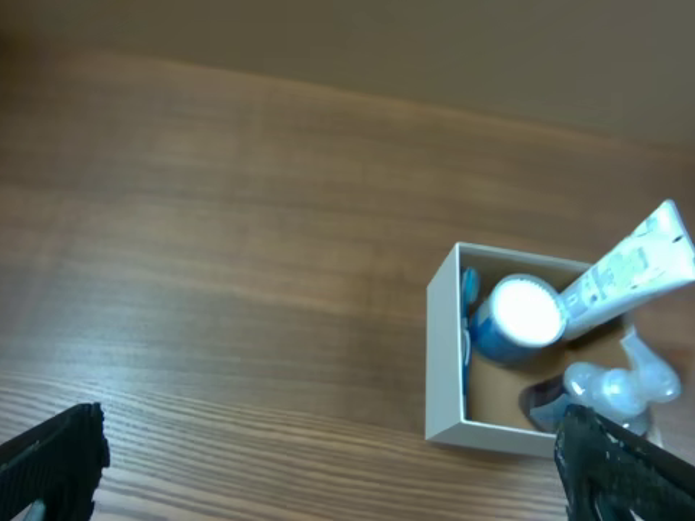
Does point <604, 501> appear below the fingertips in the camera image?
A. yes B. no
A.

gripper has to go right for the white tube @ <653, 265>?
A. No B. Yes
B.

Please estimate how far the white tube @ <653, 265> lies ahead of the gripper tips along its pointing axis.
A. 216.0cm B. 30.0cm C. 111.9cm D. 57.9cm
B.

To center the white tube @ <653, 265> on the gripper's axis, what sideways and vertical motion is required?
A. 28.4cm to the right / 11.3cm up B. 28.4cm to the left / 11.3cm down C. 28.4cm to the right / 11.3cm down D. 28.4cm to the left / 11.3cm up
C.

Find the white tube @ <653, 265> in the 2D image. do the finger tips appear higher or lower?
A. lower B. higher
A.

